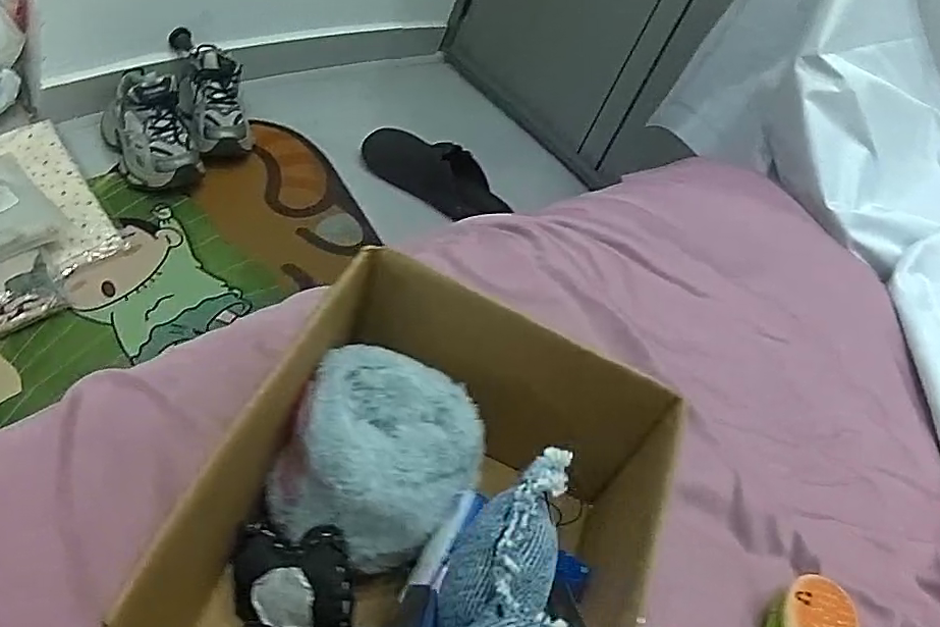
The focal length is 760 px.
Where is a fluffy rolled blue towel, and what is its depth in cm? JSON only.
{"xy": [387, 446], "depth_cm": 27.9}
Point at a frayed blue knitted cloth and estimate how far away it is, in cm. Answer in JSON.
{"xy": [504, 598], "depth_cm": 13.0}
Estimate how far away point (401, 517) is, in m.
0.28
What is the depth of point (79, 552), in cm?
28.0
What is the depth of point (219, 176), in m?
1.09
